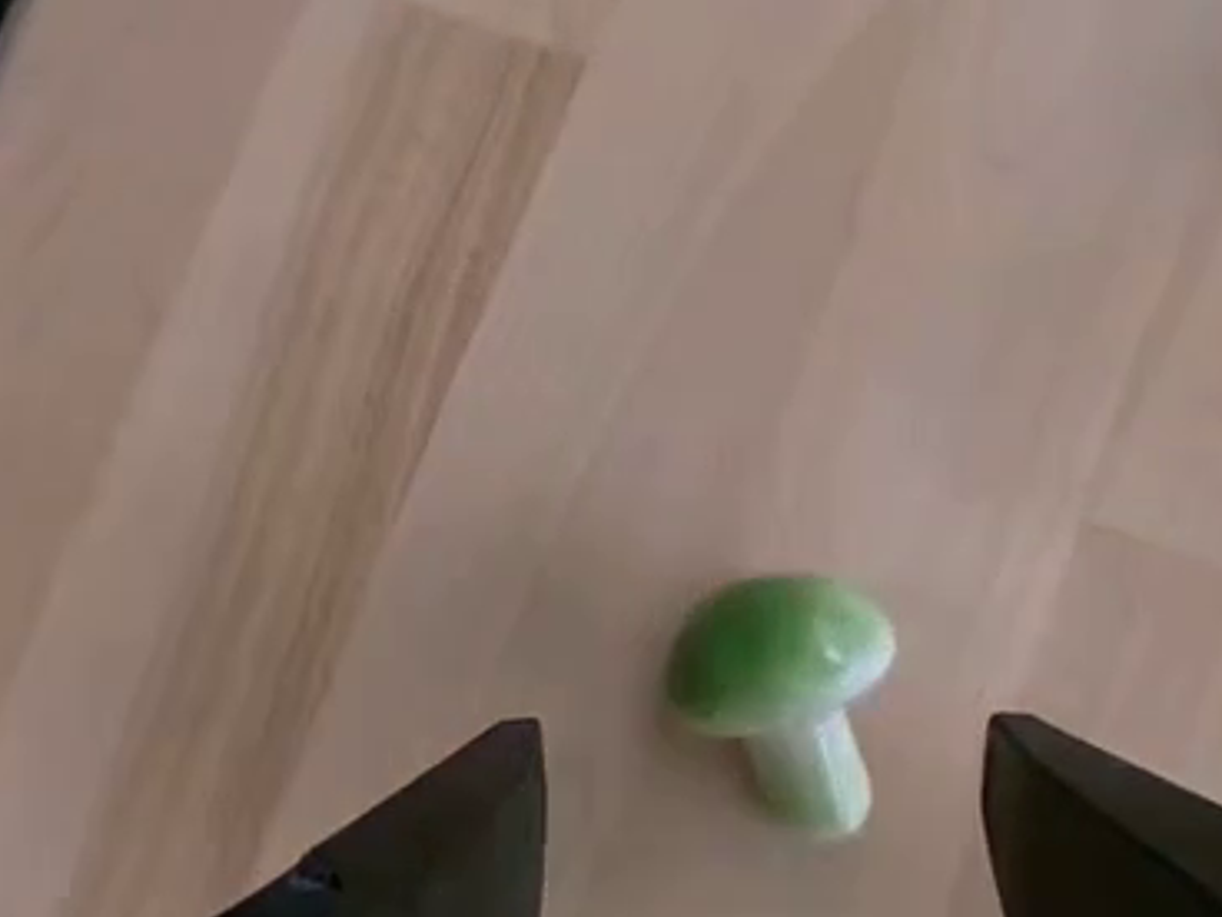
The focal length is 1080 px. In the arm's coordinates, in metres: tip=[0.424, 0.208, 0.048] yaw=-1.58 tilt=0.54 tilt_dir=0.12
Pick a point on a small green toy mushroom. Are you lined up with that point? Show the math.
Small green toy mushroom: pixel (778, 689)
Going straight down, the gripper lands at: (745, 779)
Gap right in the picture ≈ 0.004 m
Gap up in the picture ≈ 0.011 m
Picture right, in the arm's axes = (cos(yaw), sin(yaw)) = (cos(-1.58), sin(-1.58)) = (-0.009, -1.000)
Picture up, in the arm's axes = (-sin(yaw), cos(yaw)) = (1.000, -0.009)
Move = gap right × picture right + gap up × picture up = 0.004 × (-0.009, -1.000) + 0.011 × (1.000, -0.009) = (0.011, -0.004) m
Target = tip + move = (0.424, 0.208) + (0.011, -0.004) = (0.435, 0.204) m
Length of the move = √(0.011² + (-0.004)²) = 0.012 m
Lined up (within 0.02 m)? 0.012 < 0.02, so yes
